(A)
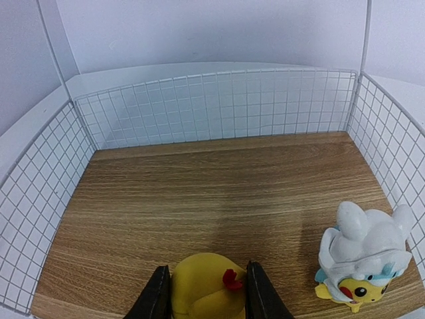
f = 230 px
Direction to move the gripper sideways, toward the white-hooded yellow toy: right.
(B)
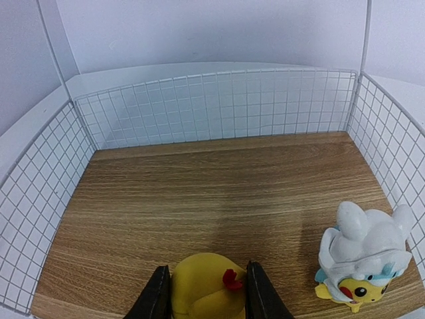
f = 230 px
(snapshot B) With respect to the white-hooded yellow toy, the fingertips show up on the left side of the frame.
